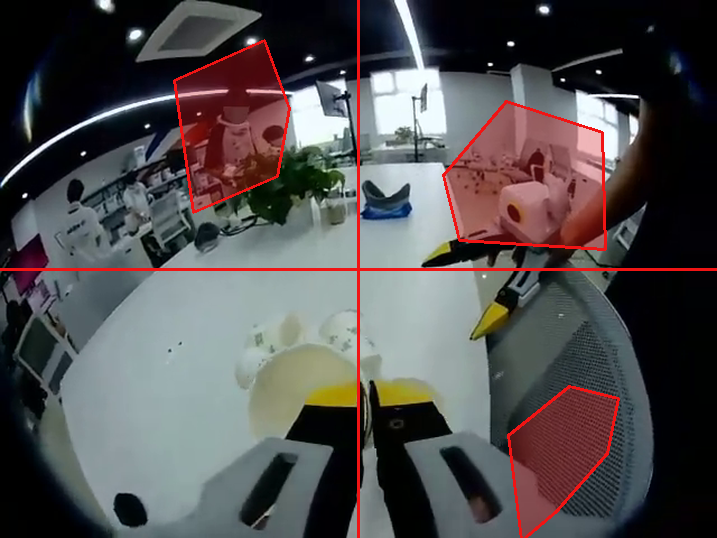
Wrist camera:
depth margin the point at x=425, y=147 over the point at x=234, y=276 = 91.6 inches
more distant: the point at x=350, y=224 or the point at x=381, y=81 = The point at x=381, y=81
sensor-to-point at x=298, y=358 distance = 4.9 inches
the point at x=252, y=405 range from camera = 4.0 inches
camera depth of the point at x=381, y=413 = 2.9 inches
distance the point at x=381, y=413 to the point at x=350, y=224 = 30.0 inches
